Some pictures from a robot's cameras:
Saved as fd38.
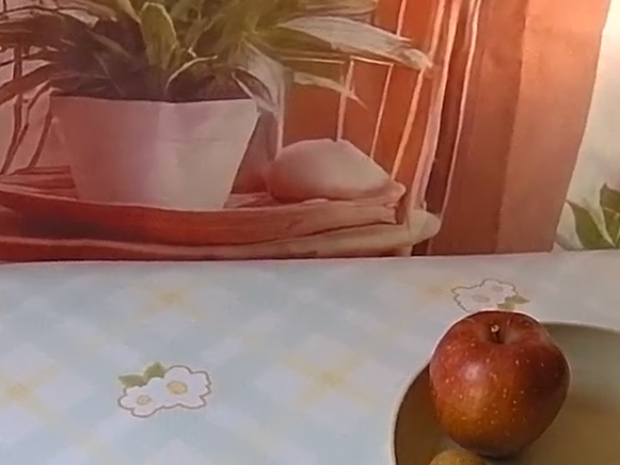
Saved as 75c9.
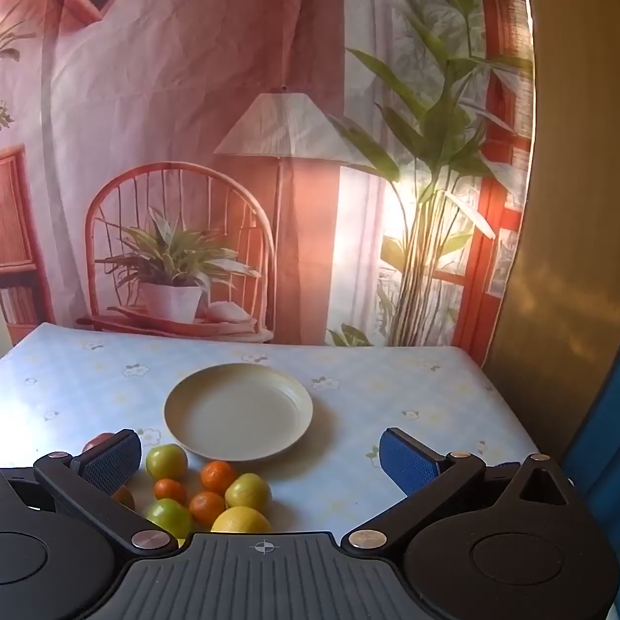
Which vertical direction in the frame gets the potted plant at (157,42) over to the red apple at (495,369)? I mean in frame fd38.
down
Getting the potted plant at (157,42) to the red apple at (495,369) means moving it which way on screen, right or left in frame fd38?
right
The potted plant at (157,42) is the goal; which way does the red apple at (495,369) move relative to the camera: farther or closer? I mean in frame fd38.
farther
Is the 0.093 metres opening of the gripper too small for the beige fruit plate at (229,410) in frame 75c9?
Yes.
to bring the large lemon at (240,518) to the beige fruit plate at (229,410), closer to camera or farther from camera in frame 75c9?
farther
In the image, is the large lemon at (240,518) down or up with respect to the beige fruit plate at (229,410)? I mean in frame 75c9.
down
